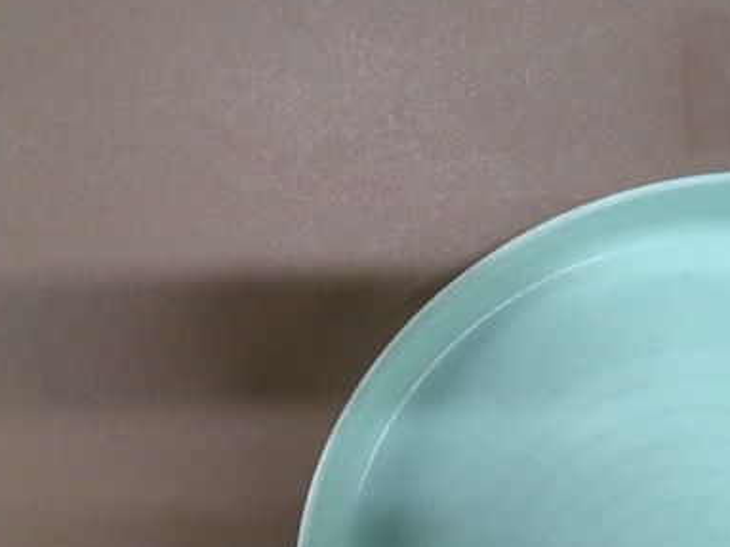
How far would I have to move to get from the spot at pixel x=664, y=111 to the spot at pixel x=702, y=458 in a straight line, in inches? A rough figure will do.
3 inches
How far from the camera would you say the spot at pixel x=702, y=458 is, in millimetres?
163 millimetres
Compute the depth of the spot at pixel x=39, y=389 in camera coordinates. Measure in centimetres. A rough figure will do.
16 centimetres
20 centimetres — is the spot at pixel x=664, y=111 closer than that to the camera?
Yes
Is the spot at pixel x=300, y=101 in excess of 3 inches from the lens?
Yes
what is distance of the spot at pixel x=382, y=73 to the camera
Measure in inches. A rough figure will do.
6 inches
